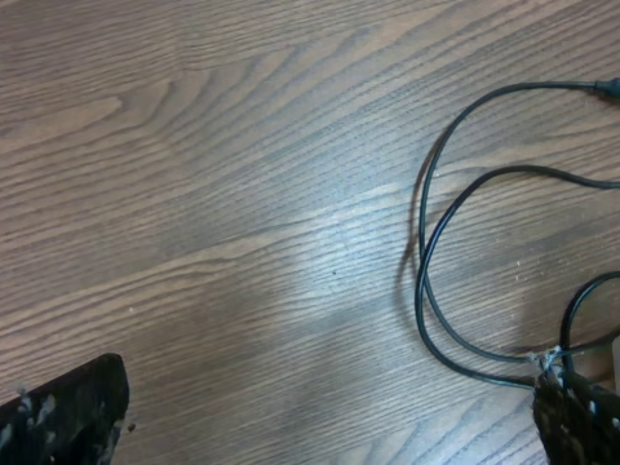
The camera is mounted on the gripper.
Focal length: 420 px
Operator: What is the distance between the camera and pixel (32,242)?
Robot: about 29.0 cm
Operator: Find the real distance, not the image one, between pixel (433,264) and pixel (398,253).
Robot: about 2.6 cm
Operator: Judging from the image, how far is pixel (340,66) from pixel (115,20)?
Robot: about 16.4 cm
